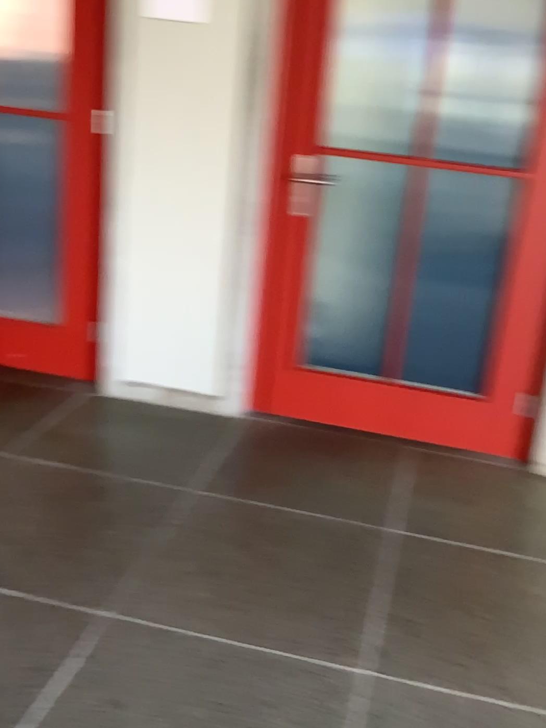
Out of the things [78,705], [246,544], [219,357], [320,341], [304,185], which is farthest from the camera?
[320,341]

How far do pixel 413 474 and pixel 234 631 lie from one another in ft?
3.72

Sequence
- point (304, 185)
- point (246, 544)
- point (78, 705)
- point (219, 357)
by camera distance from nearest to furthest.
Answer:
point (78, 705), point (246, 544), point (304, 185), point (219, 357)

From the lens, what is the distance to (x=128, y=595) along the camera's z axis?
2.31m

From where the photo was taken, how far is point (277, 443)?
3277 millimetres

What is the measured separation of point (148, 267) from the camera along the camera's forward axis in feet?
11.1

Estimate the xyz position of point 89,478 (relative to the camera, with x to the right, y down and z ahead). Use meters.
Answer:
(-0.62, 0.38, 2.88)

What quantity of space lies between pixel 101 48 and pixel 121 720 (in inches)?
95.3

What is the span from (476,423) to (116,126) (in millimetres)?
1825

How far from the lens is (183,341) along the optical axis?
3433mm

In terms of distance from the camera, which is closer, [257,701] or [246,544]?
[257,701]

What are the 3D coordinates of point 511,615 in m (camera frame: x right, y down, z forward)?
(0.67, 0.70, 2.36)

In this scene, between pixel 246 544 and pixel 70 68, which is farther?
pixel 70 68

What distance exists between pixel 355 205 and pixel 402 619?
88.5 inches

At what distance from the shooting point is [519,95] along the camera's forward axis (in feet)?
9.51

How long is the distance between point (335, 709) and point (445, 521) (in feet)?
3.20

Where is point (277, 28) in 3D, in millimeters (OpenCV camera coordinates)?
(15, -1207, 2979)

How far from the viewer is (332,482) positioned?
118 inches

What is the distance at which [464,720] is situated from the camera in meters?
1.97

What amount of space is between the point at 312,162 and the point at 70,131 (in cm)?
98

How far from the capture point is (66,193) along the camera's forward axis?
3404 mm

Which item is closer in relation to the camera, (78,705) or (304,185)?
(78,705)

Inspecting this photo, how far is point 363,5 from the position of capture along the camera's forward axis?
12.1ft
